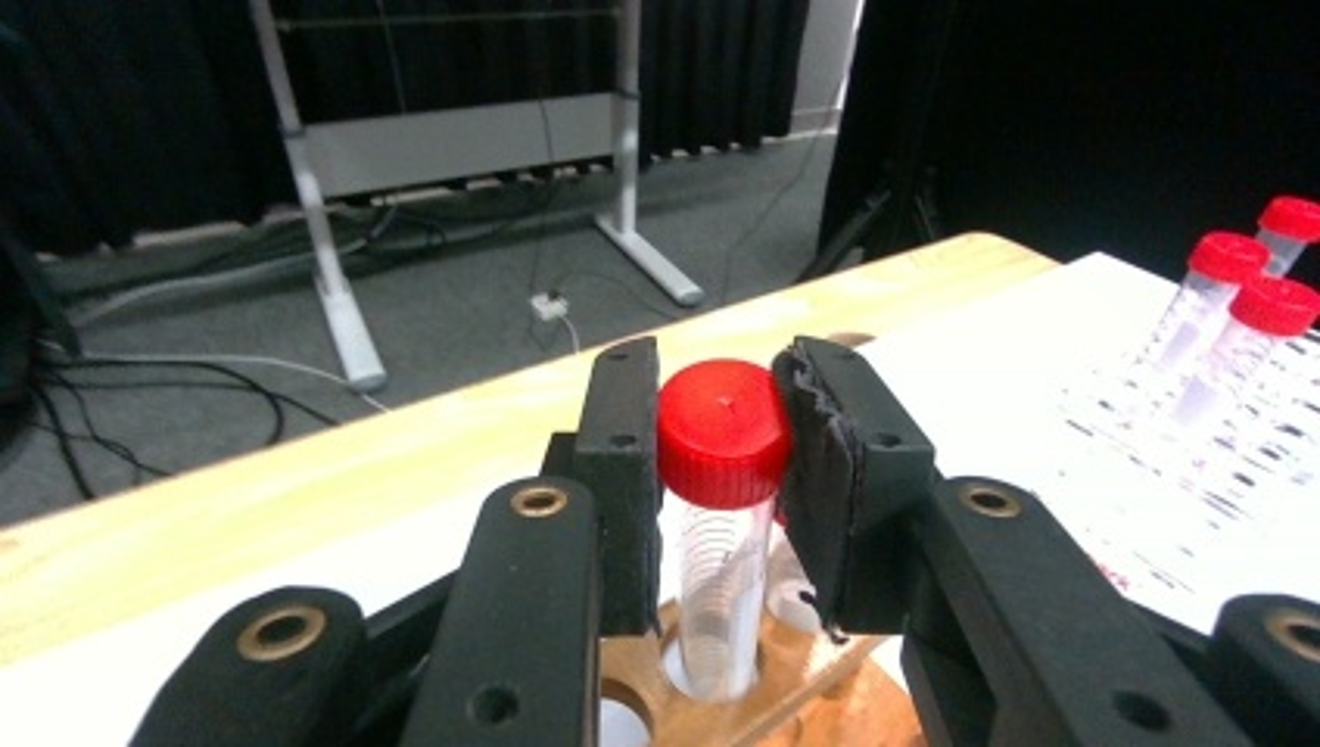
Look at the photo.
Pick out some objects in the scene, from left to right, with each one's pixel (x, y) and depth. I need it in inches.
1. black curtain: [119, 119], 60.5 in
2. gray metal stand: [412, 147], 58.4 in
3. white power plug: [549, 306], 61.0 in
4. black curtain: [1128, 129], 39.4 in

